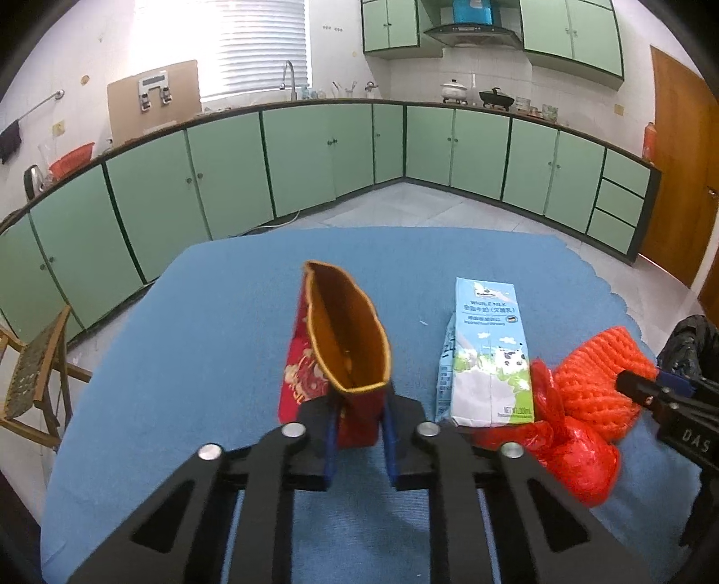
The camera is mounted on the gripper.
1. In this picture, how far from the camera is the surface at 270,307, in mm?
234 millimeters.
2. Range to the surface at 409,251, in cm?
29.8 centimeters.
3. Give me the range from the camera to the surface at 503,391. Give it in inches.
5.0 inches.
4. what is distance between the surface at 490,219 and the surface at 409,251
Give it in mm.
1650 millimeters.
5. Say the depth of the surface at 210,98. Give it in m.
1.209 meters.
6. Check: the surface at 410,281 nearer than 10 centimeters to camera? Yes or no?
No.
